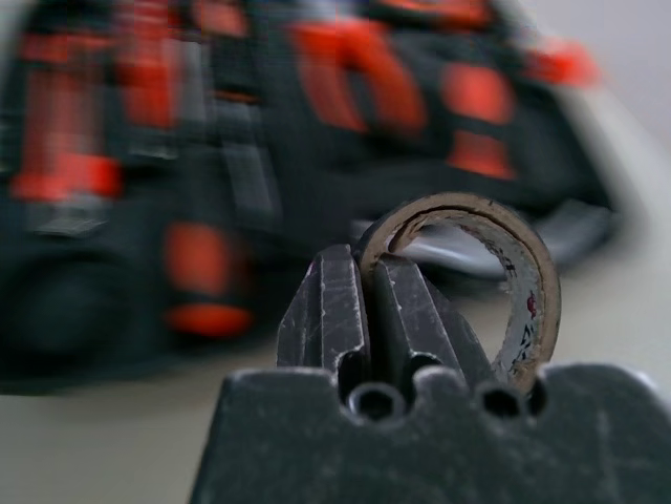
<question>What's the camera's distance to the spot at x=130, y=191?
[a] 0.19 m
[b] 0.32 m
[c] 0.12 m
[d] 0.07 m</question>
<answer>[a]</answer>
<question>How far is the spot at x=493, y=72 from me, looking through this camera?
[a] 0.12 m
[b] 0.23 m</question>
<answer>[b]</answer>
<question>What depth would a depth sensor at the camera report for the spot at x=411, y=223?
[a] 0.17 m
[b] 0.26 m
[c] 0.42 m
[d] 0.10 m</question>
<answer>[d]</answer>
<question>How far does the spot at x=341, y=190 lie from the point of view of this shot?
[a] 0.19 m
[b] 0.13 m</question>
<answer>[a]</answer>
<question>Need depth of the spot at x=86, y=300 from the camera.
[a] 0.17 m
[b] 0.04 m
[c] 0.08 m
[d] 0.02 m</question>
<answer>[a]</answer>
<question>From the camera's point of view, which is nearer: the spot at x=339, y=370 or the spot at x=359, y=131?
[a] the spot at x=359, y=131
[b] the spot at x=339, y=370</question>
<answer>[b]</answer>
